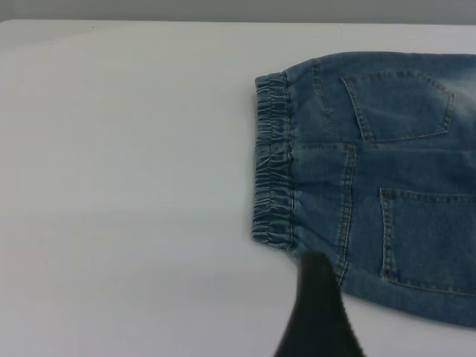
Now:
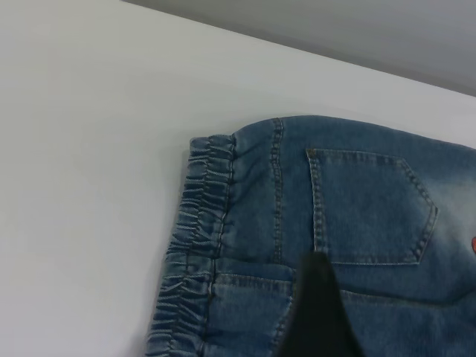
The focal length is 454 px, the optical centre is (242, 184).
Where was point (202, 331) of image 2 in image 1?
[290, 186]
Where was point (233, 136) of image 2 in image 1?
[284, 72]
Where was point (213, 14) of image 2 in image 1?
[252, 17]
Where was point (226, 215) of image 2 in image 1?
[290, 119]
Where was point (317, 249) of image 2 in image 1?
[363, 134]
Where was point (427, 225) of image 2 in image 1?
[448, 106]
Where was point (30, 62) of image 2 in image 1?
[140, 64]
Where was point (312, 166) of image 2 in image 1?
[347, 85]
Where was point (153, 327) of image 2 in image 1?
[256, 187]
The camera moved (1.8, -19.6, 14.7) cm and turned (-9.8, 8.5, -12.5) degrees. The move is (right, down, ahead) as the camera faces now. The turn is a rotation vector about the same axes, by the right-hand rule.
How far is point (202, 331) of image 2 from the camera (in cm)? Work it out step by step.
In image 1: (290, 186)
Lens distortion: small
Without the rotation = (290, 186) rotated by (9.8, -8.5, 12.5) degrees = (230, 111)
Parallax in y = 111 - 331 = -220 px
Pixels from centre = 111 - 184 = -73 px
Depth = (focal length * move down - pixels from centre * move ahead) / parallax = (454 * (-19.6) - (-73) * 14.7) / (-220) = (-8898.4 - (-1073.1)) / (-220) = -7825.3 / (-220) = 35.6 cm
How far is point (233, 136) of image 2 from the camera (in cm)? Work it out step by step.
In image 1: (284, 72)
Lens distortion: small
Without the rotation = (284, 72) rotated by (9.8, -8.5, 12.5) degrees = (251, -8)
Parallax in y = -8 - 136 = -144 px
Pixels from centre = -8 - 184 = -192 px
Depth = (focal length * move down - pixels from centre * move ahead) / parallax = (454 * (-19.6) - (-192) * 14.7) / (-144) = (-8898.4 - (-2822.4)) / (-144) = -6076 / (-144) = 42.2 cm
